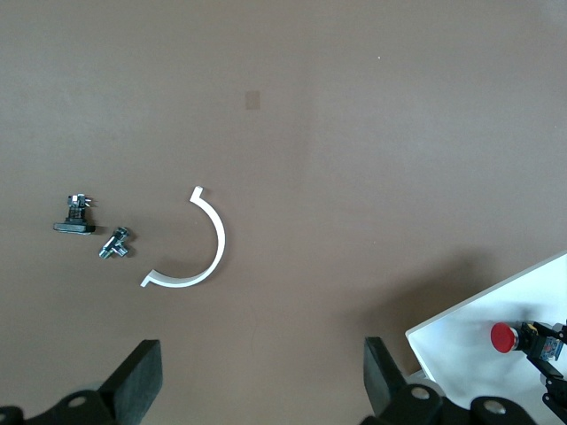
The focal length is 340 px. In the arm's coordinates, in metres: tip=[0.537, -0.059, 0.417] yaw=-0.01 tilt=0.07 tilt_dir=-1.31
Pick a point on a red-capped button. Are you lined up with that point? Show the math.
Red-capped button: at (502, 336)
Where the gripper would land: (275, 215)
Gap right in the picture ≈ 0.295 m
Gap up in the picture ≈ -0.142 m
Picture right, in the arm's axes = (cos(yaw), sin(yaw)) = (cos(-0.01), sin(-0.01)) = (1.000, -0.010)
Picture up, in the arm's axes = (-sin(yaw), cos(yaw)) = (0.010, 1.000)
Move = gap right × picture right + gap up × picture up = 0.295 × (1.000, -0.010) + (-0.142) × (0.010, 1.000) = (0.294, -0.145) m
Goal = tip + move = (0.537, -0.059) + (0.294, -0.145) = (0.831, -0.204) m
Length of the move = √(0.294² + (-0.145)²) = 0.328 m
Lined up (within 0.02 m)? 0.328 ≥ 0.02, so no
